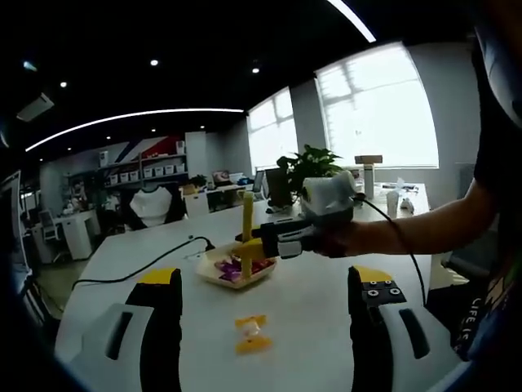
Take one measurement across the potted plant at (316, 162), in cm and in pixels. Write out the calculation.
True size ≈ 32.1 cm
Opposite edges: (286, 178), (334, 153)
Size in pixels = √((334 − 286)² + (178 − 153)²) = 54 px
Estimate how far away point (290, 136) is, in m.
3.179
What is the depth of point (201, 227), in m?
0.818
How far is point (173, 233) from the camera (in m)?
0.750
